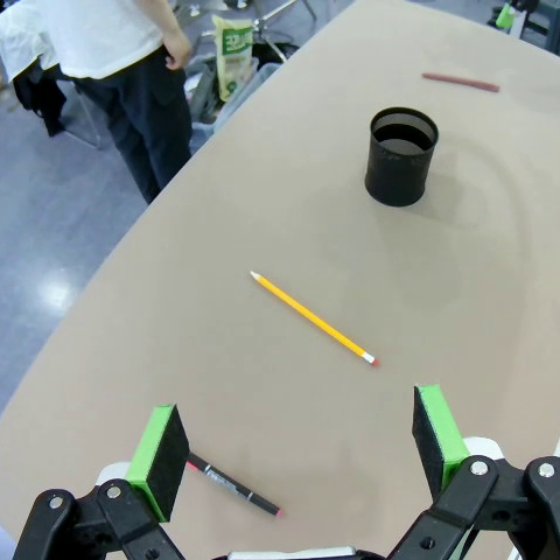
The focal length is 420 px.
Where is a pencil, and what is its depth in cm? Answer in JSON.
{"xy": [313, 319], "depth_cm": 47.4}
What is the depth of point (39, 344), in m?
1.533
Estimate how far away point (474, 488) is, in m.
0.084
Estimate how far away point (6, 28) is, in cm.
141.2
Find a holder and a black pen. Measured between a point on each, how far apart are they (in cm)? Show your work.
Holder: at (401, 155), depth: about 45.1 cm
Black pen: at (235, 488), depth: about 39.5 cm
Difference across the image: about 39.7 cm
Depth difference = 45.1 - 39.5 = 5.6 cm
Total distance = sqrt(difference across the image^2 + depth difference^2) = sqrt(39.7^2 + 5.6^2) = 40.1 cm
